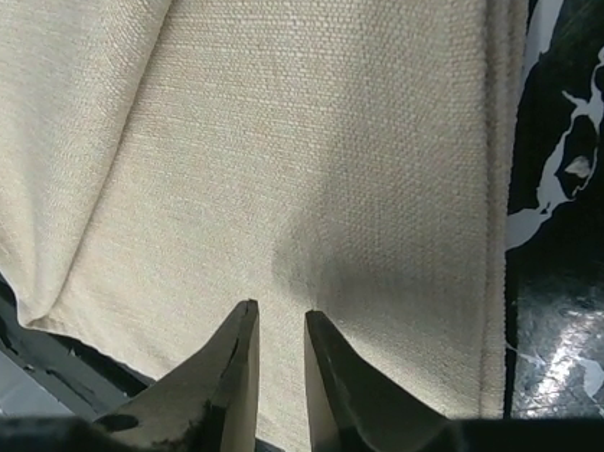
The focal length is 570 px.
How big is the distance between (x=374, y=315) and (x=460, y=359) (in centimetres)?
2.3

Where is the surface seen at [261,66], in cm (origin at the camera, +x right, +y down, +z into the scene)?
(-0.8, -3.3, 11.7)

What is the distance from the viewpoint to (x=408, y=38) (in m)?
0.096

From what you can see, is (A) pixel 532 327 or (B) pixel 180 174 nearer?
(A) pixel 532 327

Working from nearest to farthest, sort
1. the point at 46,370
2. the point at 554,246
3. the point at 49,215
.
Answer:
the point at 554,246 → the point at 49,215 → the point at 46,370

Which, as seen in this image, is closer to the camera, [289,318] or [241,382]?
[241,382]

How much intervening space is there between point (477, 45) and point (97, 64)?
0.088 m

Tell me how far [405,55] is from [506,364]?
0.240 ft

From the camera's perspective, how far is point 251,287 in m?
0.171

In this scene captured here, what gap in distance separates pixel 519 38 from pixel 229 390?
0.227 ft

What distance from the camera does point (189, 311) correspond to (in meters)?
0.206

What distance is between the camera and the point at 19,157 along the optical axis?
205 mm

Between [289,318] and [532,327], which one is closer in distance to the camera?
[532,327]

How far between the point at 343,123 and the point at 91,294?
7.12 inches

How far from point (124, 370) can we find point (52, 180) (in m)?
0.177

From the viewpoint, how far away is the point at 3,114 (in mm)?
193

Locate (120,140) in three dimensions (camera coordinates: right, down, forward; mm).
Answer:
(-52, -25, 161)

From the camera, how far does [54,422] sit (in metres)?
0.033

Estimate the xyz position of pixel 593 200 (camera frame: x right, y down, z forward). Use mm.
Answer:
(48, -4, 94)

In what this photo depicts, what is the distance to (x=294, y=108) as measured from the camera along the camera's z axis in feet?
0.390

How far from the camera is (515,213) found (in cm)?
10.5

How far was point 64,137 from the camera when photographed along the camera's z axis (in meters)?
0.161

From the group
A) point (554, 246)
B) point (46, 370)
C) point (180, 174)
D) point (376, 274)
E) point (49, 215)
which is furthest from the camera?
point (46, 370)
